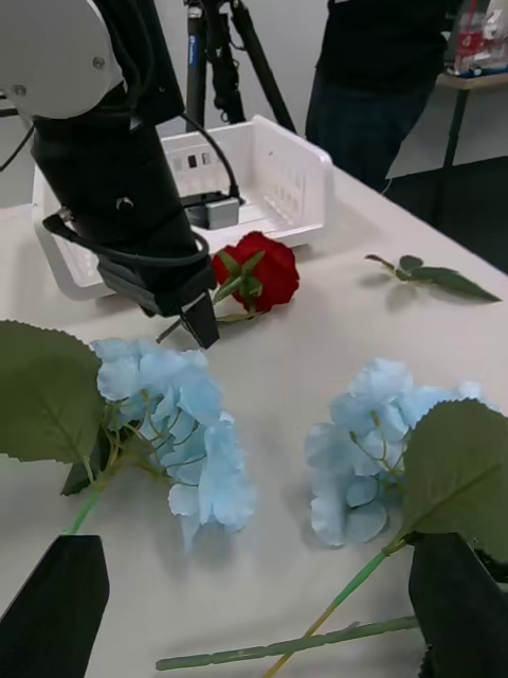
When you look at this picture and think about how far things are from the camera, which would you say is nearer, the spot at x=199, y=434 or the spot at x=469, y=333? That's the spot at x=199, y=434.
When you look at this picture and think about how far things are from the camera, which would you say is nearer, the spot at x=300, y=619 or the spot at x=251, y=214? That's the spot at x=300, y=619.
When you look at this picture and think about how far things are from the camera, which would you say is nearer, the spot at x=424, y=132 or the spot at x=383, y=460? That's the spot at x=383, y=460.
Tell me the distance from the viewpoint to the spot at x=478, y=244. Looks like 78.1 inches.
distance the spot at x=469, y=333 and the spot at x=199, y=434 The distance is about 12.2 inches.
